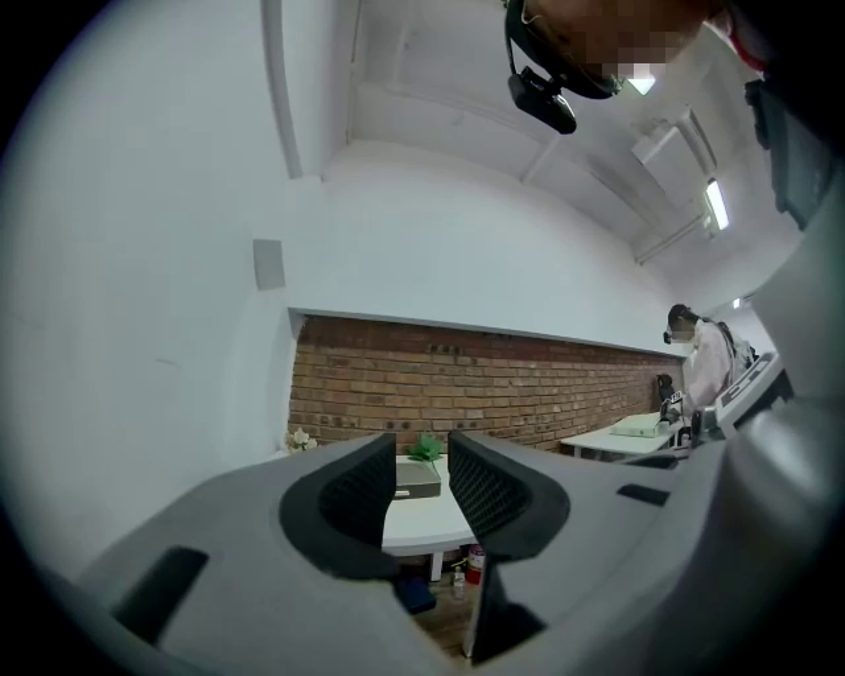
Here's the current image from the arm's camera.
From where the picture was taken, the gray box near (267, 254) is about 27.5in away.
